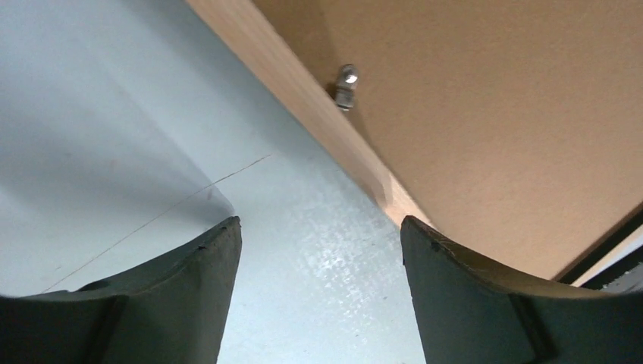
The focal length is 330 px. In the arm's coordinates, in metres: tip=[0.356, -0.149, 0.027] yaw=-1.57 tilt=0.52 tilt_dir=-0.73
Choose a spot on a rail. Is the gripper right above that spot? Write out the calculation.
Rail: pixel (303, 83)
Where the gripper would land: (307, 204)
Error right in the picture: about -0.003 m
Error up in the picture: about 0.061 m
Picture right, in the arm's axes = (cos(yaw), sin(yaw)) = (cos(-1.57), sin(-1.57)) = (0.001, -1.000)
Picture up, in the arm's axes = (-sin(yaw), cos(yaw)) = (1.000, 0.001)
Move = error right * picture right + error up * picture up = -0.003 * (0.001, -1.000) + 0.061 * (1.000, 0.001) = (0.061, 0.003) m
Goal = tip + move = (0.356, -0.149) + (0.061, 0.003) = (0.417, -0.146) m
Distance to move = sqrt(0.061^2 + 0.003^2) = 0.061 m
Lined up (within 0.02 m)? 0.061 >= 0.02, so no
